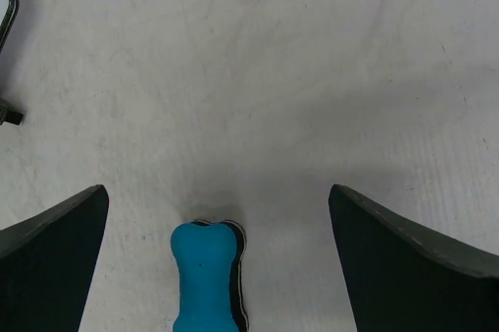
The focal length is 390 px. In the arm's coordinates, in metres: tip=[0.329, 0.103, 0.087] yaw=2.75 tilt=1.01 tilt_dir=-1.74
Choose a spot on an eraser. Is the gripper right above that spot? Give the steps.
Eraser: pixel (207, 300)
Going straight down, the gripper lands at: (264, 193)
Gap right in the image: about -0.027 m
Gap up in the image: about -0.057 m
Image right, in the arm's axes = (cos(yaw), sin(yaw)) = (cos(2.75), sin(2.75)) = (-0.924, 0.382)
Image up, in the arm's axes = (-sin(yaw), cos(yaw)) = (-0.382, -0.924)
Move = gap right * image right + gap up * image up = -0.027 * (-0.924, 0.382) + (-0.057) * (-0.382, -0.924) = (0.047, 0.042) m
Target = tip + move = (0.329, 0.103) + (0.047, 0.042) = (0.376, 0.145) m
Distance to move = sqrt(0.047^2 + 0.042^2) = 0.063 m
Lined up (within 0.02 m)? 0.063 >= 0.02, so no
